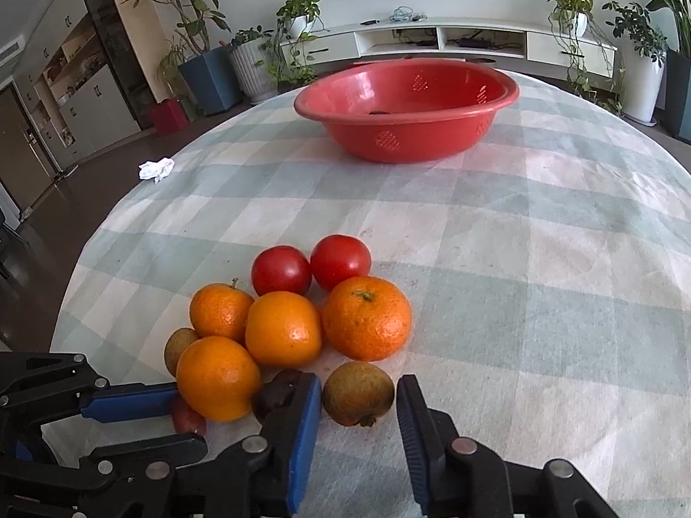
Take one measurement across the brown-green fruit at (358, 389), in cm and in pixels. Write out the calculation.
True span ≈ 2.5 cm
Edge pixels: (358, 361), (358, 426)
Span in pixels = 426 - 361 = 65 px
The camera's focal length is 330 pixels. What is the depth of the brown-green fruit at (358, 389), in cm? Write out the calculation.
Distance from the camera = focal length × true span / span in pixels = 330 × 2.5 / 65 = 12.7 cm
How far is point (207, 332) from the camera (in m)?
0.148
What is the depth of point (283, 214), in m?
0.237
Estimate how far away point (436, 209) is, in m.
0.207
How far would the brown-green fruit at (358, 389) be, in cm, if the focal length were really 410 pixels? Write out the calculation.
Distance from the camera = focal length × true span / span in pixels = 410 × 2.5 / 65 = 15.8 cm
